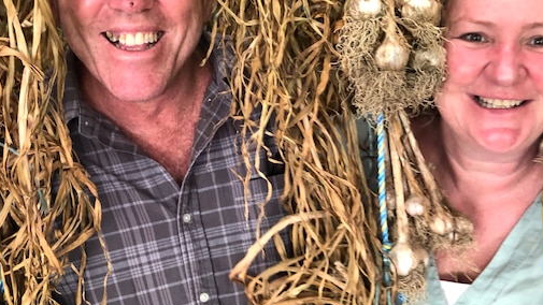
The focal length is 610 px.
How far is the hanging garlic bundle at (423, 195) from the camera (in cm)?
80.1
